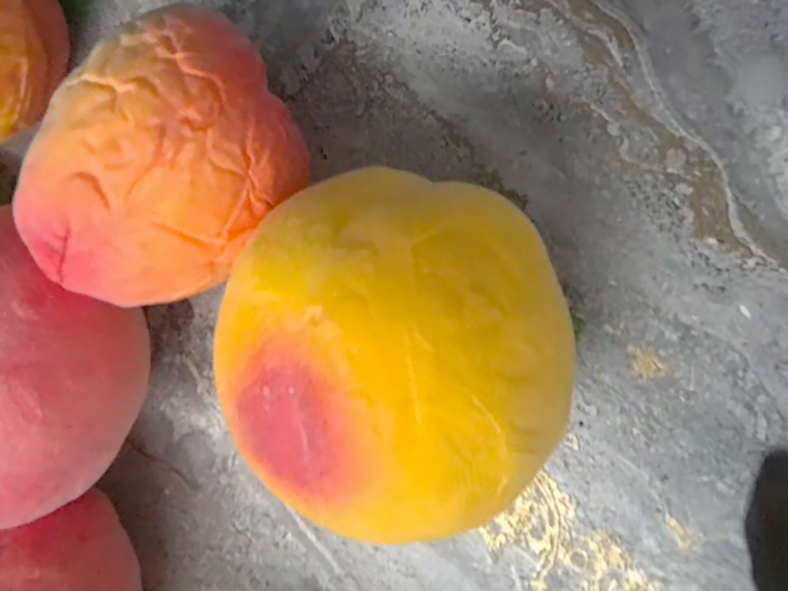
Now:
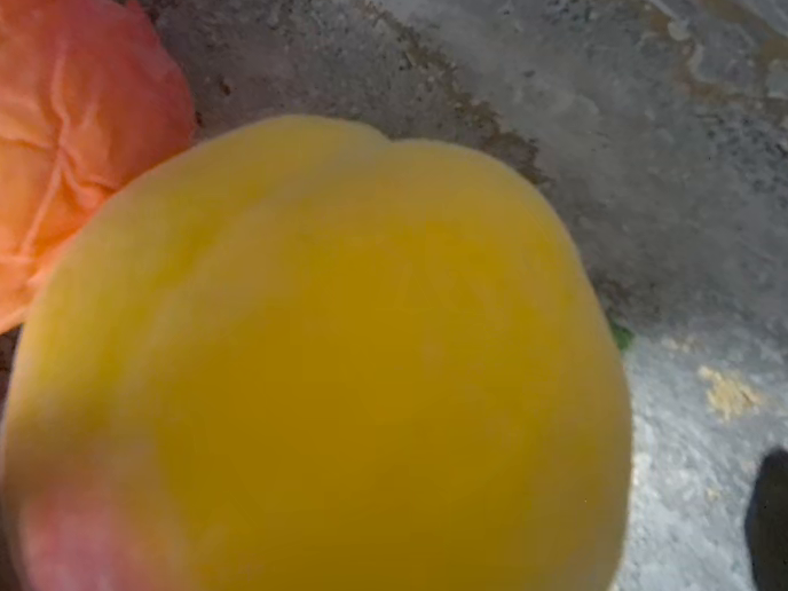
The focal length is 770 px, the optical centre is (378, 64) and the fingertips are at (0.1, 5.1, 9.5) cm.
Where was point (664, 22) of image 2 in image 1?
[605, 123]
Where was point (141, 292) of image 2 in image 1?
[311, 251]
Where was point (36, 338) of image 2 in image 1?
[249, 271]
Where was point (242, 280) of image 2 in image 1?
[368, 237]
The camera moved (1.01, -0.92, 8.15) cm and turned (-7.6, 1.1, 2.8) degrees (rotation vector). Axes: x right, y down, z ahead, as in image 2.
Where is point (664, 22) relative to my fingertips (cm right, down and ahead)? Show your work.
In image 1: (605, 123)
Lens distortion: small
Without the rotation = (605, 123) rotated by (7.6, -1.1, -2.8) degrees = (589, 10)
Disparity in x = 589 - 664 = -75 px
Pixels from centre = 589 - 378 = 211 px
Depth = (focal length * move right - pixels from centre * move ahead) / disparity = (770 * 1.01 - 211 * 8.15) / (-75) = (777.7 - 1719.65) / (-75) = -941.95 / (-75) = 12.6 cm
Right of the camera = (x - centre x) * depth / focal length = (664 - 378) * 12.6 / 770 = 4.7 cm
Down from the camera = (y - centre y) * depth / focal length = (22 - 64) * 12.6 / 770 = -0.7 cm
From the fingertips = (right, down, depth) - fingertips = (4.7, -0.7, 12.6) - (0.1, 5.1, 9.5) = (4.6, -5.8, 3.1) cm
Between the fingers? no
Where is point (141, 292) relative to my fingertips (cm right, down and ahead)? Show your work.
In image 1: (311, 251)
Lens distortion: small
Without the rotation = (311, 251) rotated by (7.6, -1.1, -2.8) degrees = (304, 149)
Disparity in x = 304 - 141 = 163 px
Pixels from centre = 304 - 378 = -74 px
Depth = (focal length * move right - pixels from centre * move ahead) / disparity = (770 * 1.01 - (-74) * 8.15) / 163 = (777.7 - (-603.1)) / 163 = 1380.8 / 163 = 8.5 cm
Right of the camera: about -2.6 cm
Down from the camera: about 2.3 cm
From the fingertips = (right, down, depth) - fingertips = (-2.6, 2.3, 8.5) - (0.1, 5.1, 9.5) = (-2.7, -2.8, -1.0) cm
Between the fingers? no
